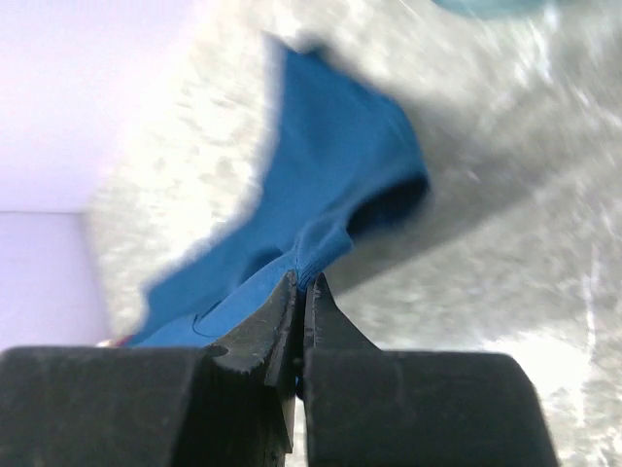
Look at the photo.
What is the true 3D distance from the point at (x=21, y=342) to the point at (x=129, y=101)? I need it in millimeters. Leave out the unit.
548
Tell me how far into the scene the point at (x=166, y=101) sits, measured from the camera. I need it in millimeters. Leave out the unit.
628
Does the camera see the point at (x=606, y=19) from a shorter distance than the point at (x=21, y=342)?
Yep.
